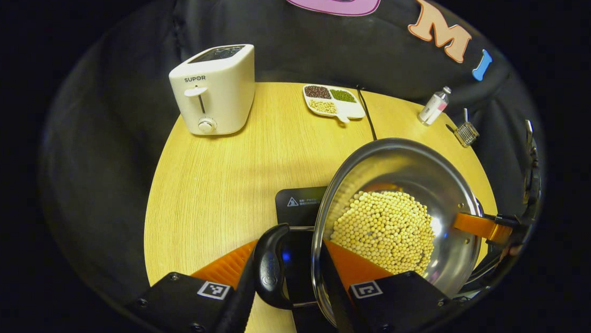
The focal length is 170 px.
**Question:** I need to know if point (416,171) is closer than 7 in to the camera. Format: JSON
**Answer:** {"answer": true}

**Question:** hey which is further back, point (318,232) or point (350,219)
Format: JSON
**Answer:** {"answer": "point (350,219)"}

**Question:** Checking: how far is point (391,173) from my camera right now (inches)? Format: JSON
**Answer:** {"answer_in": 3.9}

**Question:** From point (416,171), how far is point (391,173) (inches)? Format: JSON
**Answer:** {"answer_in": 0.8}

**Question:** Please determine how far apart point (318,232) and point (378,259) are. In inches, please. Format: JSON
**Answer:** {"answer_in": 2.2}

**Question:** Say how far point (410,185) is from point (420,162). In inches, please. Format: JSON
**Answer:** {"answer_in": 0.9}

